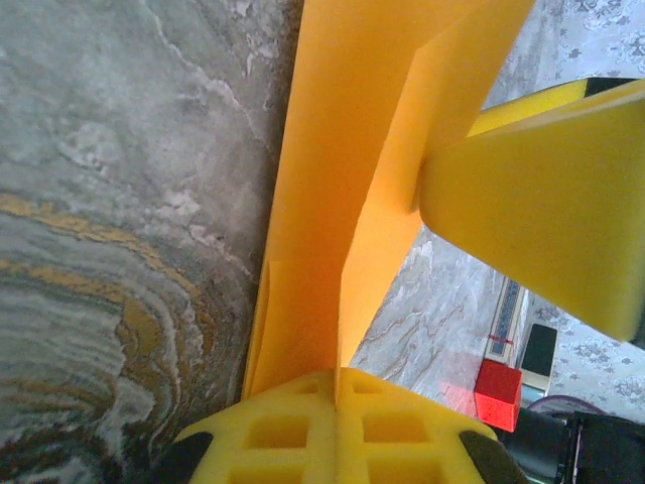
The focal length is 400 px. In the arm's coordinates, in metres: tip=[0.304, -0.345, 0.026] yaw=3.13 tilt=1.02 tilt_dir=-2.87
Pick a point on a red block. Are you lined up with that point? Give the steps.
Red block: pixel (498, 388)
Where the gripper would land if lowered straight down: (300, 379)
Error right in the picture ~ 0.231 m
Error up in the picture ~ -0.121 m
Picture right, in the arm's axes = (cos(yaw), sin(yaw)) = (cos(3.13), sin(3.13)) = (-1.000, 0.012)
Picture up, in the arm's axes = (-sin(yaw), cos(yaw)) = (-0.012, -1.000)
Move = error right * picture right + error up * picture up = 0.231 * (-1.000, 0.012) + (-0.121) * (-0.012, -1.000) = (-0.230, 0.124) m
Target = tip + move = (0.304, -0.345) + (-0.230, 0.124) = (0.074, -0.221) m
Length of the move = sqrt((-0.230)**2 + 0.124**2) = 0.261 m
Lined up (within 0.02 m)? 0.261 >= 0.02, so no
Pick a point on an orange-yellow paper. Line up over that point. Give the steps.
Orange-yellow paper: pixel (353, 173)
Where the gripper would land if lowered straight down: (300, 379)
Error right in the picture ~ -0.001 m
Error up in the picture ~ 0.051 m
Picture right, in the arm's axes = (cos(yaw), sin(yaw)) = (cos(3.13), sin(3.13)) = (-1.000, 0.012)
Picture up, in the arm's axes = (-sin(yaw), cos(yaw)) = (-0.012, -1.000)
Move = error right * picture right + error up * picture up = -0.001 * (-1.000, 0.012) + 0.051 * (-0.012, -1.000) = (0.000, -0.051) m
Target = tip + move = (0.304, -0.345) + (0.000, -0.051) = (0.304, -0.396) m
Length of the move = sqrt(0.000**2 + (-0.051)**2) = 0.051 m
Lined up already (within 0.02 m)? 0.051 >= 0.02, so no
